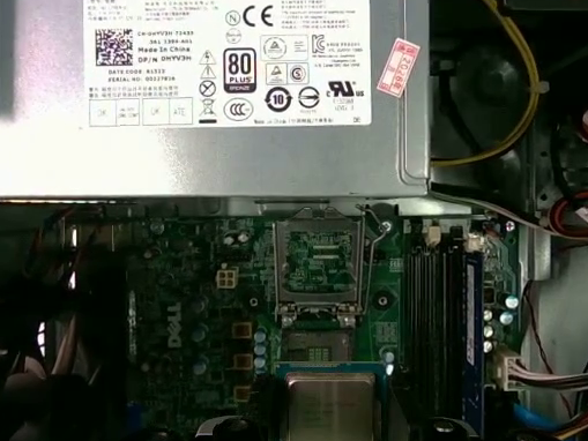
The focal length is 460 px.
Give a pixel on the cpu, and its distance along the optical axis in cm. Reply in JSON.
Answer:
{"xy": [330, 420], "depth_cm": 15.2}

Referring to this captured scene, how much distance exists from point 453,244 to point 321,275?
0.076 meters

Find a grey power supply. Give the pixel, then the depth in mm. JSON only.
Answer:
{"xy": [184, 68], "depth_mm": 123}

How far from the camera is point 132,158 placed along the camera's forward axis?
124 millimetres

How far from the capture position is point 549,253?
0.269m

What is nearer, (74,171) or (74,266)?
(74,171)

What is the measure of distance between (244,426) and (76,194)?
75 millimetres

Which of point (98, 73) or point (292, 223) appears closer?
point (98, 73)

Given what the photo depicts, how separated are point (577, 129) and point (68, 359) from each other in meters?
0.249

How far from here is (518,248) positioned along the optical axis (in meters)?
0.263

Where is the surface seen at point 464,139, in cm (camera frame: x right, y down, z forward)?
(10.3, -4.9, 27.3)

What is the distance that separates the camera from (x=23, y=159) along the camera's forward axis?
12.4cm

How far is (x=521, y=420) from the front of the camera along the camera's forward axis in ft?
0.787

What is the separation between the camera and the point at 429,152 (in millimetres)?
124

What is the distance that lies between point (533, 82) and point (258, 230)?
0.158m

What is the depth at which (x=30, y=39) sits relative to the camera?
0.405ft

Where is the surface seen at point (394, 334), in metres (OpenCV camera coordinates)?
(0.059, 0.066, 0.267)

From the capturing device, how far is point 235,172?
0.124 meters

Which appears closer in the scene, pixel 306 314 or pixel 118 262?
pixel 118 262
